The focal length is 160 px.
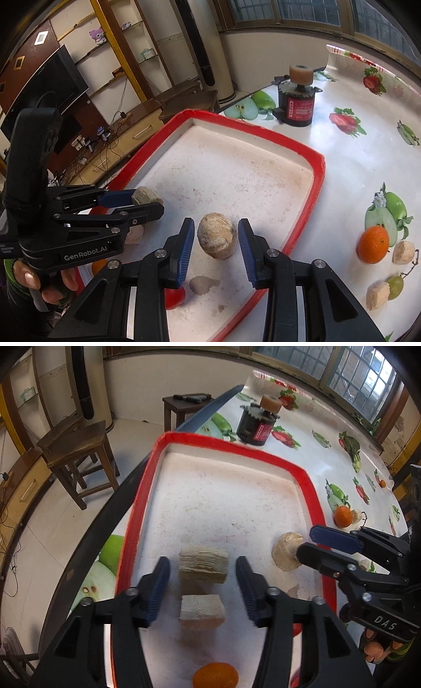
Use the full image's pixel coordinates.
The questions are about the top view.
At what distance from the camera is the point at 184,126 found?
238 millimetres

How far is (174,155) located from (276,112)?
16.4 centimetres

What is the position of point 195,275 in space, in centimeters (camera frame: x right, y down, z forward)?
(-1.8, 8.8, 13.2)

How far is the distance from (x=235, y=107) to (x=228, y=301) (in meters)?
0.268

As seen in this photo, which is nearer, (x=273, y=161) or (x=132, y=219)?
(x=132, y=219)

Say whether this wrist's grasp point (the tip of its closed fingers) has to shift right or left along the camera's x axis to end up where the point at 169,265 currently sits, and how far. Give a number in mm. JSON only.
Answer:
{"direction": "left", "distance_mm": 25}

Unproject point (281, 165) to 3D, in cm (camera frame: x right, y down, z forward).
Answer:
(7.6, -1.8, 17.4)

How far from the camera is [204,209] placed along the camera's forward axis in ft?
0.546

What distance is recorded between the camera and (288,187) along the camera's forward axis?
0.158 m

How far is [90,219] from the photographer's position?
92 millimetres

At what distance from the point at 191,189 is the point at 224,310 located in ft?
0.436

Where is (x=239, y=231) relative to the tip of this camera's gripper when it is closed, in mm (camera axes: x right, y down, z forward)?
(17, 0, -16)

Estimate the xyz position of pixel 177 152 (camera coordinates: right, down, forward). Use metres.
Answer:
(-0.052, -0.041, 0.222)

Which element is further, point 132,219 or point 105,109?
point 105,109

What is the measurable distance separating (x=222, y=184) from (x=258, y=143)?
6.8 centimetres

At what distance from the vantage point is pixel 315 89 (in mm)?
171

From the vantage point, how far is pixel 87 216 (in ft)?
0.306

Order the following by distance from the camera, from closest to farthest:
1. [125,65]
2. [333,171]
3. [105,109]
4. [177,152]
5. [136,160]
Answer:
[333,171] → [136,160] → [177,152] → [125,65] → [105,109]

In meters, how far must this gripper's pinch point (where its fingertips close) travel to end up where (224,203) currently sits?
0.040

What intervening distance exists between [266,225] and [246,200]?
33 mm

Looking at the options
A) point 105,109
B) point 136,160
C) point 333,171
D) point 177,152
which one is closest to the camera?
point 333,171

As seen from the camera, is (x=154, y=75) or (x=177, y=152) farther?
(x=154, y=75)

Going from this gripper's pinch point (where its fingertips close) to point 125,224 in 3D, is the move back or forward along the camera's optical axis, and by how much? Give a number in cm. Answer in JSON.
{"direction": "back", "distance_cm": 1.9}

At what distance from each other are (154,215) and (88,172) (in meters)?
1.750

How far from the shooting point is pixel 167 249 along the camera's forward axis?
0.085 m

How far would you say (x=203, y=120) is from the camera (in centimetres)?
22.5

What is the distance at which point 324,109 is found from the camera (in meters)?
0.223
